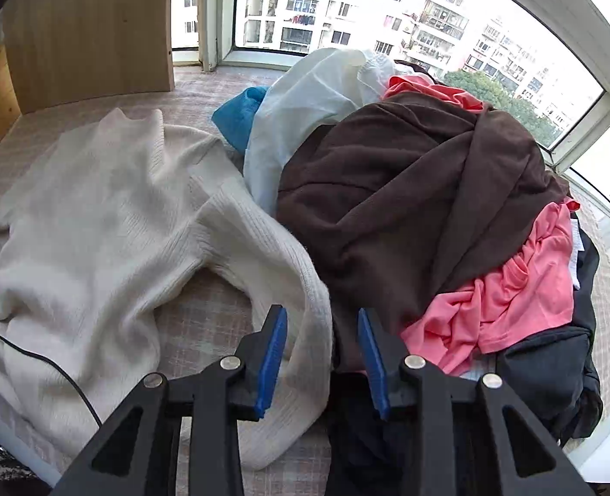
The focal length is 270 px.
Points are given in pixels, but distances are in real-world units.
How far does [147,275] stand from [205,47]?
0.417 meters

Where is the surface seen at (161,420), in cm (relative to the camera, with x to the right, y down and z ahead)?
(-4.0, 4.7, 5.4)

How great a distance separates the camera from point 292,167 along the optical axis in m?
0.220

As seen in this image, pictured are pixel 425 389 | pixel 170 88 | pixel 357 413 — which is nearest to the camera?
pixel 425 389

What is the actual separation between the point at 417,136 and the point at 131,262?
316 millimetres

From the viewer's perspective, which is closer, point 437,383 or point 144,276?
point 437,383

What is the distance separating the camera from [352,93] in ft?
0.796

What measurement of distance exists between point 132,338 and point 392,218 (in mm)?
264

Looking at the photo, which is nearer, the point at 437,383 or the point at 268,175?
the point at 437,383

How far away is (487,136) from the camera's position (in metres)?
0.199

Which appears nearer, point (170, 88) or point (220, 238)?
point (220, 238)

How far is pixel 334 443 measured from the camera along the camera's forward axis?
19.0 cm

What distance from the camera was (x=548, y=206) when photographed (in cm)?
18.2

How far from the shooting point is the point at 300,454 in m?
0.194

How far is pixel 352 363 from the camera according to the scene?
0.551 feet

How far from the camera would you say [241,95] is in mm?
279

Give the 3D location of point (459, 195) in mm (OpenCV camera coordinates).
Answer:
(135, -46, 202)

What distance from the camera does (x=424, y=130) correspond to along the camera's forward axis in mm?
218

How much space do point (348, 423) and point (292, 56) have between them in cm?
55.9

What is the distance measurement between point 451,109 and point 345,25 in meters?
0.285

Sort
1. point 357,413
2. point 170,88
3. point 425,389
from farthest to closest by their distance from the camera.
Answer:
1. point 170,88
2. point 357,413
3. point 425,389

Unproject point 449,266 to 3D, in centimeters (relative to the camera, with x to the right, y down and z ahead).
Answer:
(12.0, 1.6, 19.8)

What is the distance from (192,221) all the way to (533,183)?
345 mm
